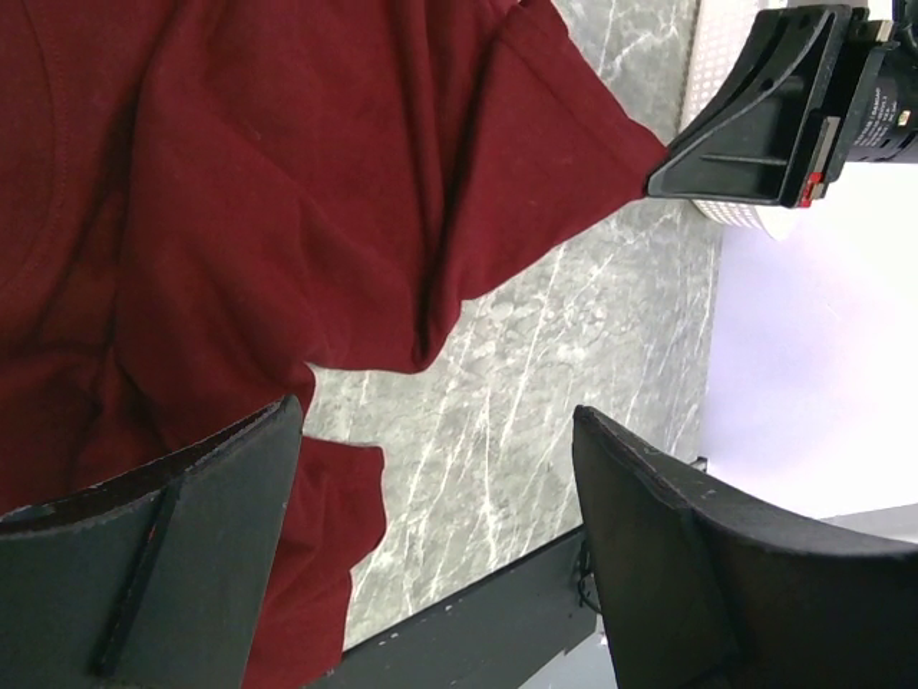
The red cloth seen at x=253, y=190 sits 22.9 centimeters from the camera.
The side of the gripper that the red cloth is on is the left.
